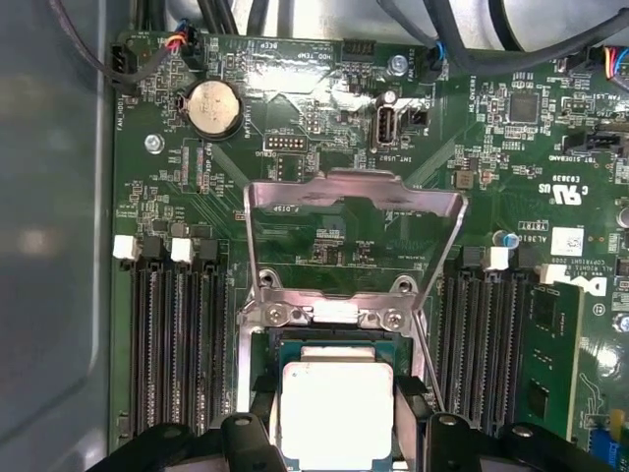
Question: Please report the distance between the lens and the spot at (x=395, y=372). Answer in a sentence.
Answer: The z-distance from the camera to the spot at (x=395, y=372) is 16.0 centimetres.

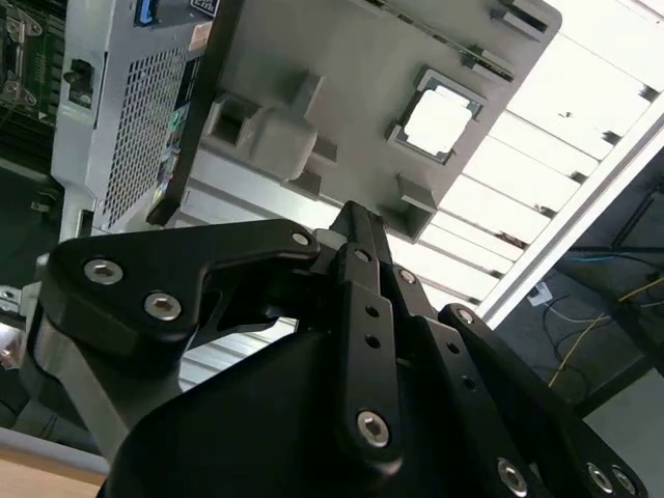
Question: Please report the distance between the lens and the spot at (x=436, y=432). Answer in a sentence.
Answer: The z-distance from the camera to the spot at (x=436, y=432) is 7.6 centimetres.

